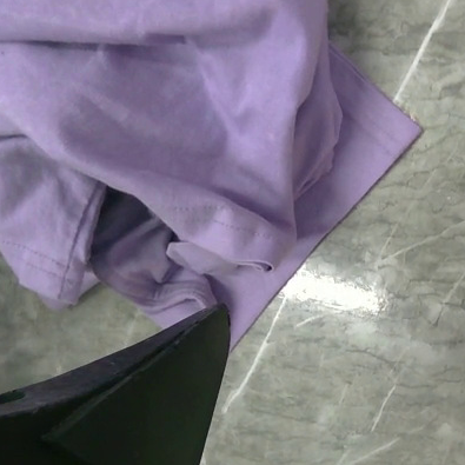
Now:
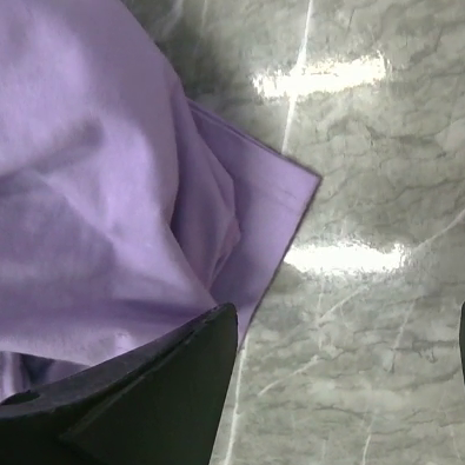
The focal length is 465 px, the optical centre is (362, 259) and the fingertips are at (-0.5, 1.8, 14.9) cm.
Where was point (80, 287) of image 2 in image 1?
[189, 162]
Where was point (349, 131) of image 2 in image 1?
[460, 95]
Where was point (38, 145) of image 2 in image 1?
[216, 16]
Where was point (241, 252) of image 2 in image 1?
[325, 182]
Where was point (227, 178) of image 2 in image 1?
[339, 110]
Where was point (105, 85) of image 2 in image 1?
out of view
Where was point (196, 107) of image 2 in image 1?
[329, 43]
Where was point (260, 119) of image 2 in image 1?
[382, 67]
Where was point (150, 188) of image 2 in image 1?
[293, 84]
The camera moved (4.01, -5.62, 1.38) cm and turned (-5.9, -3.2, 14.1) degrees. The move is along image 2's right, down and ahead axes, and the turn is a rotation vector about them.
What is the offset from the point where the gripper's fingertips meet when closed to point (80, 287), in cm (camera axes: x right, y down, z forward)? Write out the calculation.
In image 1: (189, 162)
Lens distortion: small
Without the rotation = (189, 162) rotated by (5.9, 3.2, -14.1) degrees = (190, 156)
Disparity in y = 156 - 287 = -131 px
Pixels from centre = 156 - 259 = -103 px
Depth = (focal length × move down - pixels from centre × move ahead) / disparity = (465 × (-5.62) - (-103) × 1.38) / (-131) = (-2613.3 - (-142.14)) / (-131) = -2471.16 / (-131) = 18.9 cm
Right of the camera ≈ -11.6 cm
Down from the camera ≈ 1.2 cm
From the fingertips = (right, down, depth) - fingertips = (-11.6, 1.2, 18.9) - (-0.5, 1.8, 14.9) = (-11.1, -0.6, 4.0) cm
Would the fingertips close on that exact spot? no
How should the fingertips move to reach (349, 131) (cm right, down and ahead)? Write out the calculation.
In image 1: (460, 95)
Lens distortion: small
Without the rotation = (460, 95) rotated by (5.9, 3.2, -14.1) degrees = (441, 13)
Disparity in y = 13 - 131 = -118 px
Pixels from centre = 13 - 259 = -246 px
Depth = (focal length × move down - pixels from centre × move ahead) / disparity = (465 × (-5.62) - (-246) × 1.38) / (-118) = (-2613.3 - (-339.48)) / (-118) = -2273.82 / (-118) = 19.3 cm
Right of the camera = (x - centre x) × depth / focal length = (349 - 362) × 19.3 / 465 = -0.5 cm
Down from the camera = (y - centre y) × depth / focal length = (131 - 259) × 19.3 / 465 = -5.3 cm
From the fingertips = (right, down, depth) - fingertips = (-0.5, -5.3, 19.3) - (-0.5, 1.8, 14.9) = (0.0, -7.1, 4.4) cm
Would the fingertips close on that exact spot? no
